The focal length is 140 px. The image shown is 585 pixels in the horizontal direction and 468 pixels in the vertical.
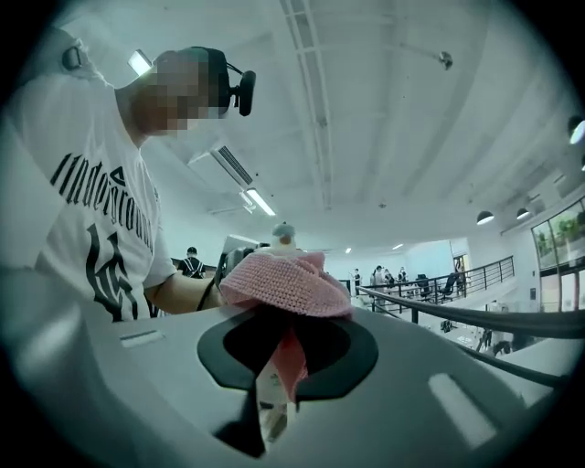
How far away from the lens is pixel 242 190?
2.572 metres

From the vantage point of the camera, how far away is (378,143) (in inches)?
87.14

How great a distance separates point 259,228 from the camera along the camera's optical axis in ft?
16.392

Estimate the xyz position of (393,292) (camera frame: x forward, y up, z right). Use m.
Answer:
(3.361, -1.820, 2.947)

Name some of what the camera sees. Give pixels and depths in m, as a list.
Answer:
- cloth (288, 283): 0.086 m

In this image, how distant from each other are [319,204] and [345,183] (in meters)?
1.023

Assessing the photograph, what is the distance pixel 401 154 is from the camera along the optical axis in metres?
2.335

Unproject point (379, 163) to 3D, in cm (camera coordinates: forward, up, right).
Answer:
(266.3, 152.5, 195.7)

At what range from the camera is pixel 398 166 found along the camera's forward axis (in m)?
2.665

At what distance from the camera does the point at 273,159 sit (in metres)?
2.630

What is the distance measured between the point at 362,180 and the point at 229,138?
3.163m

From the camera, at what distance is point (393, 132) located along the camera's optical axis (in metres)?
1.901

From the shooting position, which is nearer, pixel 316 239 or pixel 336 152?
pixel 336 152

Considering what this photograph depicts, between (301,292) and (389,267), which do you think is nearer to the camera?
(301,292)

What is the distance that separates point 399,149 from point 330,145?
160.0cm

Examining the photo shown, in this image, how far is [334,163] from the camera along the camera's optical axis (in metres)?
2.807

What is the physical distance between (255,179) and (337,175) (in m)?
1.976
